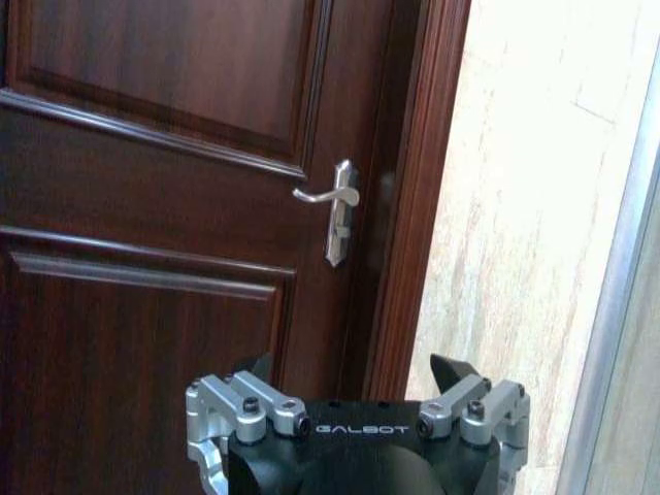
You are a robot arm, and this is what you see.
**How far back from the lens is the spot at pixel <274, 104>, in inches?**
about 21.4 inches

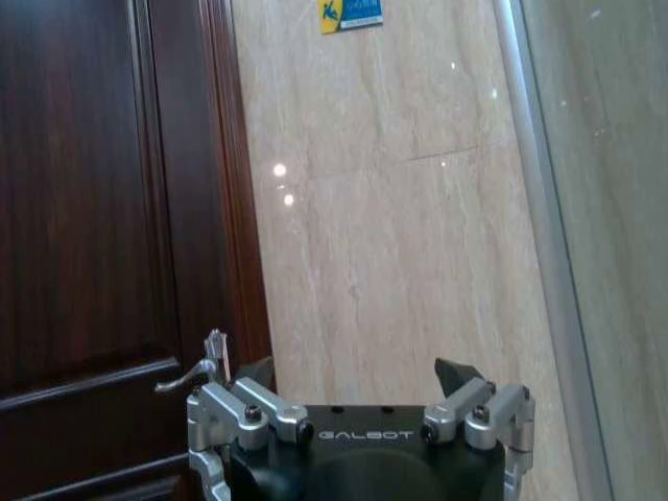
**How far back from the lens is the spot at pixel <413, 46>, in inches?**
about 25.2 inches

